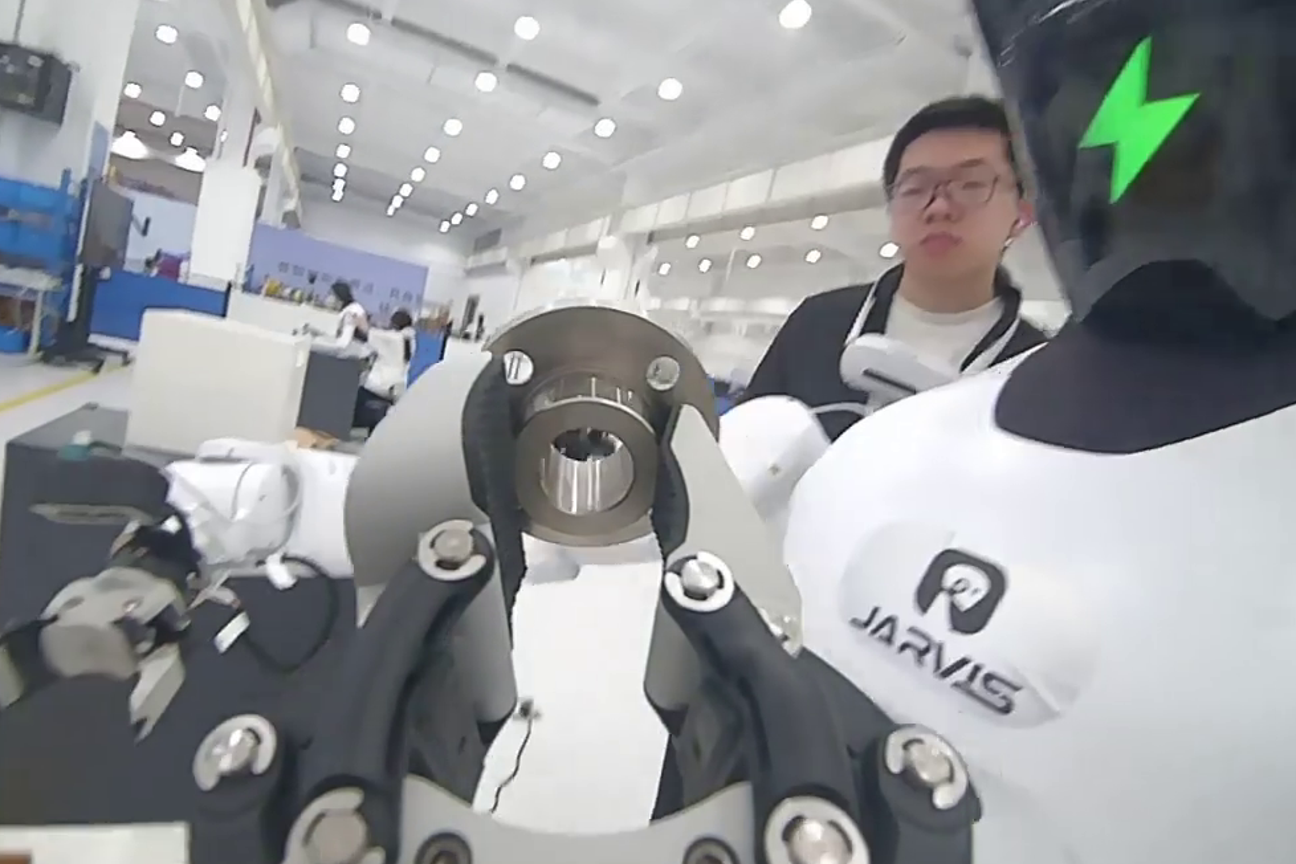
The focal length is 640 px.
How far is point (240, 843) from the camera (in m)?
0.063
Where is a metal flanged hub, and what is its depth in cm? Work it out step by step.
Position in the image: (600, 379)
Edges: (589, 305), (633, 536)
Size in pixels = √((633 − 589)² + (536 − 305)²) = 235 px
Physical size ≈ 4.8 cm
Depth = focal length × physical size / size in pixels = 640 × 4.8 / 235 = 13.1 cm
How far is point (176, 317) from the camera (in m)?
1.101
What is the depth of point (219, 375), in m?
1.127
